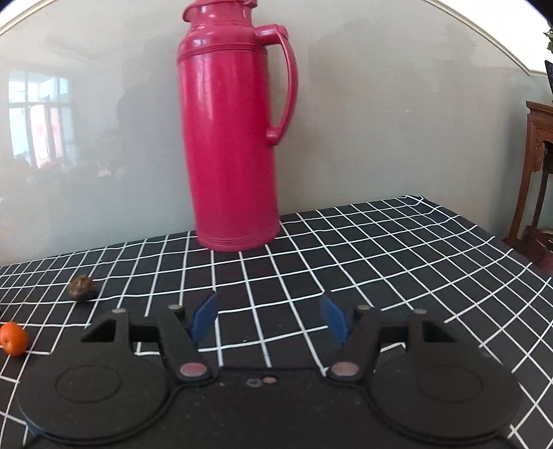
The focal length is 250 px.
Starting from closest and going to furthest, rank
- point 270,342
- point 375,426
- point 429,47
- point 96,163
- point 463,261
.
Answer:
point 375,426
point 270,342
point 463,261
point 96,163
point 429,47

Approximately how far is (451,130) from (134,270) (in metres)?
0.772

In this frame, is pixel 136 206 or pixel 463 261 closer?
pixel 463 261

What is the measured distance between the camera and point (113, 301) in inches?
10.45

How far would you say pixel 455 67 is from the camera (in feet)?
1.460

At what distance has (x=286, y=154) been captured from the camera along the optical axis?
1.489ft

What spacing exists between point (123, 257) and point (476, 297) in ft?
1.637

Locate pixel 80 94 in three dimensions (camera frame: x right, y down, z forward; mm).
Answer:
(-339, -251, 309)

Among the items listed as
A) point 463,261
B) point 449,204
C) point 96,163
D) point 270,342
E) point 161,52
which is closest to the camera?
point 270,342

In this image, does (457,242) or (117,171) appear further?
(117,171)

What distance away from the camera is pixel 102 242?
426 millimetres

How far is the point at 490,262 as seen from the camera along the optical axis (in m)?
0.277

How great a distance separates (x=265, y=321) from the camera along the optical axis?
24.1cm

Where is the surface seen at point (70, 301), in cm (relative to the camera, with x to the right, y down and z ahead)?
(-27.0, 8.9, 25.9)

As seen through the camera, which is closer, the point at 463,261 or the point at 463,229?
the point at 463,261

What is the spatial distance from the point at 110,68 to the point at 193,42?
19.0 centimetres

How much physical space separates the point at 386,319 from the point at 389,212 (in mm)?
427

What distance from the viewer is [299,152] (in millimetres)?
458

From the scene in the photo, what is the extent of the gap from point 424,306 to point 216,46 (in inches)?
15.33

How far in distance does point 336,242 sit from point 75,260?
44.4 centimetres

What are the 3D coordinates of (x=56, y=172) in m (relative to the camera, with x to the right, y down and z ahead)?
(-0.406, -0.119, 0.349)

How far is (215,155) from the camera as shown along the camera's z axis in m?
0.321

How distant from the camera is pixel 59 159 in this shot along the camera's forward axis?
343mm
